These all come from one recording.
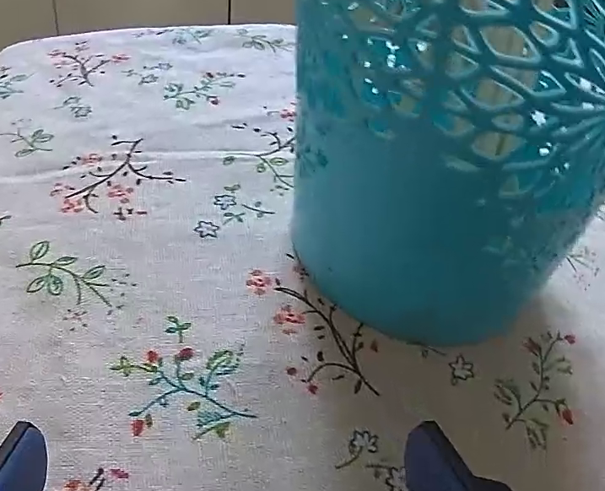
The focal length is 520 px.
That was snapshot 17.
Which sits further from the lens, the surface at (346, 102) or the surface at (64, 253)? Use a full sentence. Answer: Between the surface at (64, 253) and the surface at (346, 102), the one lying at greater depth is the surface at (64, 253).
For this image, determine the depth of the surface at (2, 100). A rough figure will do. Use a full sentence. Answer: In camera coordinates, the surface at (2, 100) has a depth of 24 centimetres.
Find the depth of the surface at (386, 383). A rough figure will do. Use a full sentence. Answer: From the viewpoint of this photo, the surface at (386, 383) is 16 centimetres away.
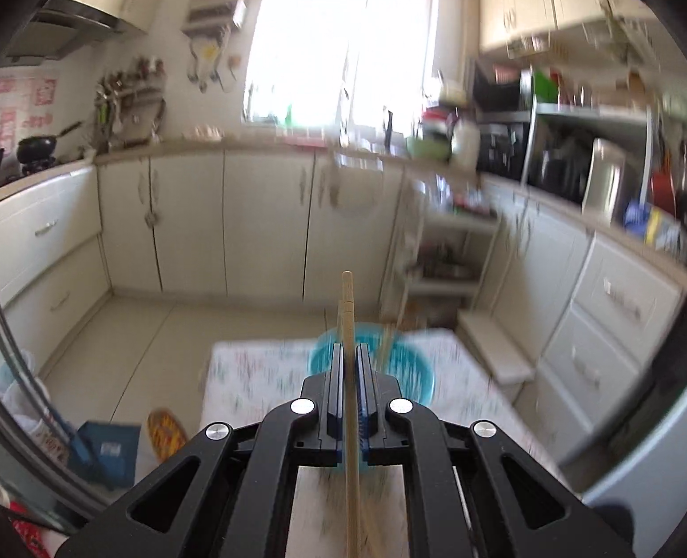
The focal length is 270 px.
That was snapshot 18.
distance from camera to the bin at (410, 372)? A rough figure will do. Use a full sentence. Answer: The z-distance from the camera to the bin at (410, 372) is 27 centimetres.
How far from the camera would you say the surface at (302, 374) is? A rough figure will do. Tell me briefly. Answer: The camera depth at the surface at (302, 374) is 44 centimetres.
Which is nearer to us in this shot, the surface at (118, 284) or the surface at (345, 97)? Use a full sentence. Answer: Measured from the camera, the closer of the surface at (118, 284) and the surface at (345, 97) is the surface at (118, 284).
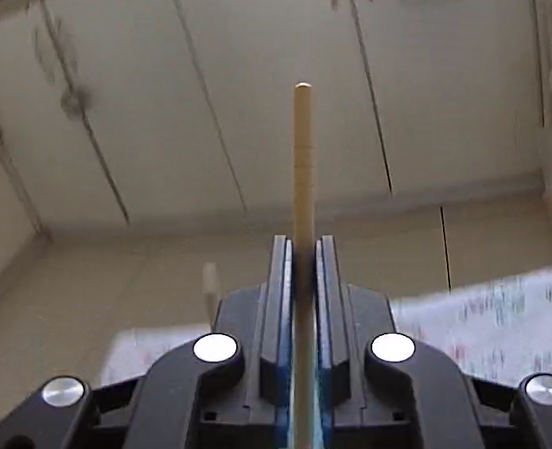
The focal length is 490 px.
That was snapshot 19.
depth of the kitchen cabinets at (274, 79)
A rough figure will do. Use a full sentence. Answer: In this image, the depth of the kitchen cabinets at (274, 79) is roughly 102 centimetres.
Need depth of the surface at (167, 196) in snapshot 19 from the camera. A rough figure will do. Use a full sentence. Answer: The surface at (167, 196) in snapshot 19 sits 129 centimetres from the camera.
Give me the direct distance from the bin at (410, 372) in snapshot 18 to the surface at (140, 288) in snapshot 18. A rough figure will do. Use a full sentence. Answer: distance from the bin at (410, 372) in snapshot 18 to the surface at (140, 288) in snapshot 18 is roughly 144 centimetres
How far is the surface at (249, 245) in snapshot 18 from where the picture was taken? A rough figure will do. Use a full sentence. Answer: The z-distance from the camera to the surface at (249, 245) in snapshot 18 is 113 centimetres.
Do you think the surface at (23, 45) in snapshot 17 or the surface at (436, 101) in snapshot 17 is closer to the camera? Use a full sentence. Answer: From the camera's viewpoint, the closer of the surface at (23, 45) in snapshot 17 and the surface at (436, 101) in snapshot 17 is the surface at (436, 101) in snapshot 17.
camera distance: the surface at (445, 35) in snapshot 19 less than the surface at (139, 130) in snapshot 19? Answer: yes
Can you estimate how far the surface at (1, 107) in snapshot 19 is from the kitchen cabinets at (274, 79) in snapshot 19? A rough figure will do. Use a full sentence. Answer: Measured point to point, the kitchen cabinets at (274, 79) in snapshot 19 and the surface at (1, 107) in snapshot 19 are 83 centimetres apart.
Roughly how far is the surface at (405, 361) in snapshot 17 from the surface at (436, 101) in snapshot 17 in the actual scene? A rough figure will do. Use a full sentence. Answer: The Euclidean distance from the surface at (405, 361) in snapshot 17 to the surface at (436, 101) in snapshot 17 measures 9 centimetres.
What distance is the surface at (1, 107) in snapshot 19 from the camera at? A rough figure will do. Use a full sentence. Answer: The camera sees the surface at (1, 107) in snapshot 19 at a depth of 124 centimetres.
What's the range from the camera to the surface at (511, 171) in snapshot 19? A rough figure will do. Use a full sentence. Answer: From where the picture was taken, the surface at (511, 171) in snapshot 19 is about 103 centimetres away.
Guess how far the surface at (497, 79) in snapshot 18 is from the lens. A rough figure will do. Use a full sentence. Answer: From where the picture was taken, the surface at (497, 79) in snapshot 18 is about 111 centimetres away.
